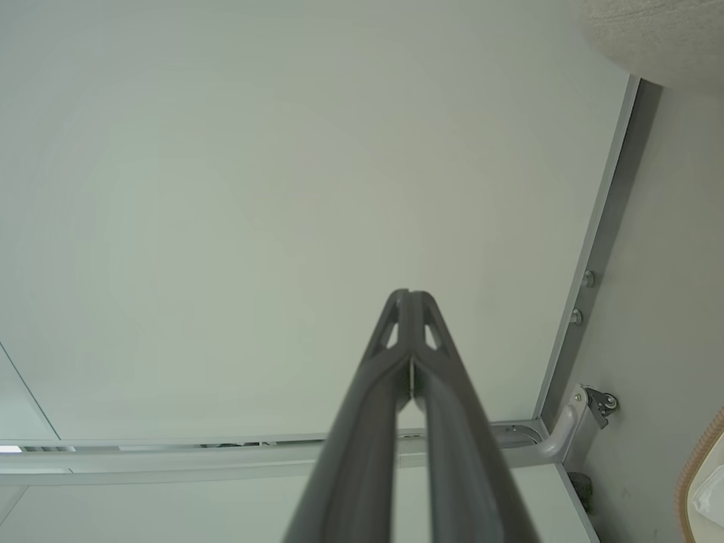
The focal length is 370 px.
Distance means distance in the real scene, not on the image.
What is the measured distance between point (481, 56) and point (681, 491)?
61.3 cm

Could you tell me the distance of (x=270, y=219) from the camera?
65.4 centimetres

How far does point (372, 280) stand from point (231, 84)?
0.392 m

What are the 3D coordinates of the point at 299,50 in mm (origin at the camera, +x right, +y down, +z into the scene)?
(-90, -318, 538)

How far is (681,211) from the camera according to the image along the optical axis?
52.7 cm

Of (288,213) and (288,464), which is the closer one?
(288,213)

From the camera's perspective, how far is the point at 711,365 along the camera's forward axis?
1.561ft

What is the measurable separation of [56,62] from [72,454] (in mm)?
800

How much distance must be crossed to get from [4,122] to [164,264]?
0.303m

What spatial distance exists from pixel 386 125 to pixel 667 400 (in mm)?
645

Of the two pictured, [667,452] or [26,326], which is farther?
[26,326]

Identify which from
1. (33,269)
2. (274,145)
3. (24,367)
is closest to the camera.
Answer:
(274,145)

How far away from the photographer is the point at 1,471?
2.731ft

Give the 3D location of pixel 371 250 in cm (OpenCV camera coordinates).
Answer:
(1.9, -3.8, 68.2)

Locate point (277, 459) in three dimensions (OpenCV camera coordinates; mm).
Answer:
(-187, 424, 852)

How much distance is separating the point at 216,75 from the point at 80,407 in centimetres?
77.2

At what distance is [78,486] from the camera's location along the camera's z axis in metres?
0.807

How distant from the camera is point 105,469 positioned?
845mm

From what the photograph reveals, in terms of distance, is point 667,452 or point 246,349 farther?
point 246,349

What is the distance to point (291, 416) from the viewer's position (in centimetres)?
87.7

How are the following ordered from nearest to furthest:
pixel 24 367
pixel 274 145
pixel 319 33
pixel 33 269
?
1. pixel 319 33
2. pixel 274 145
3. pixel 33 269
4. pixel 24 367

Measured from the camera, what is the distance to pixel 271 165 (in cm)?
61.2

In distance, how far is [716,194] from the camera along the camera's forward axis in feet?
1.528
